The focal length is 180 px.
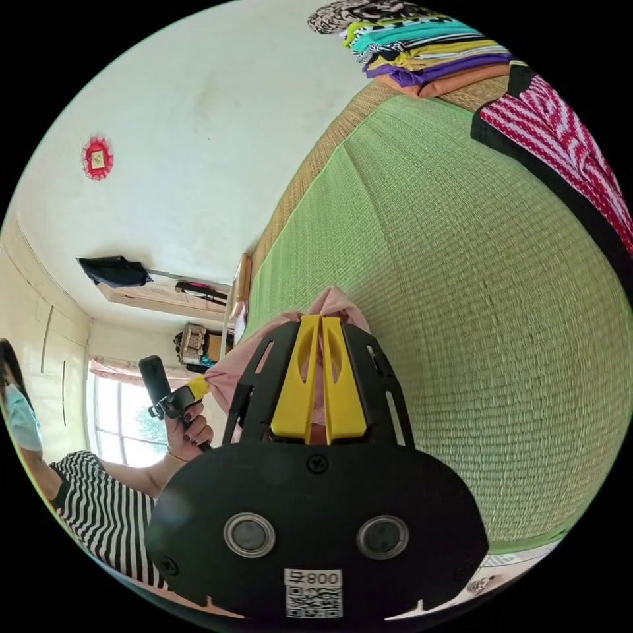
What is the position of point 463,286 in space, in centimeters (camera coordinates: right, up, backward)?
(11.5, 2.7, -11.6)

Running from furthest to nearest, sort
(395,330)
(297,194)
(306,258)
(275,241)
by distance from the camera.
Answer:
(275,241) > (297,194) > (306,258) > (395,330)

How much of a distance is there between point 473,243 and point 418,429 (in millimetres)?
159

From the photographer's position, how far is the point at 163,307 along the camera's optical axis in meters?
1.709

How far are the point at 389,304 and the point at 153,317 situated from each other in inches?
109.03

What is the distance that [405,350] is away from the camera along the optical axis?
0.511 ft

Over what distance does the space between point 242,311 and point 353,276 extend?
841mm

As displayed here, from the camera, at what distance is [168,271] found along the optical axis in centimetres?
108.2

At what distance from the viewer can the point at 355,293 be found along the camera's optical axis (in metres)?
0.230

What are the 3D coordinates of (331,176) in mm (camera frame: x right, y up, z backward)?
(32, 327, -341)

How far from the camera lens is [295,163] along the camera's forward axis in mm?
551

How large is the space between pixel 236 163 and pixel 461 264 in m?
0.809

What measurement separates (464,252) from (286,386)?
6.40 inches

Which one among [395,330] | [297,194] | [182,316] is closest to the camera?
[395,330]

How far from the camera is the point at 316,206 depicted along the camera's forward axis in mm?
376

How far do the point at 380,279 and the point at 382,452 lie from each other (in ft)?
0.588

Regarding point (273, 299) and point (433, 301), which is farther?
point (273, 299)

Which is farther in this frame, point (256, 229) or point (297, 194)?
point (256, 229)

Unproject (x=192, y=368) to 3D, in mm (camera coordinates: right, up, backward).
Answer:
(-1914, -718, -2385)

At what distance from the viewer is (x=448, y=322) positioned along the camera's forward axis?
12.5cm

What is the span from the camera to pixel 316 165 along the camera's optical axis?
0.424 metres

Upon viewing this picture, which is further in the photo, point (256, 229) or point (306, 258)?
point (256, 229)

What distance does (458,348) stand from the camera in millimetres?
114
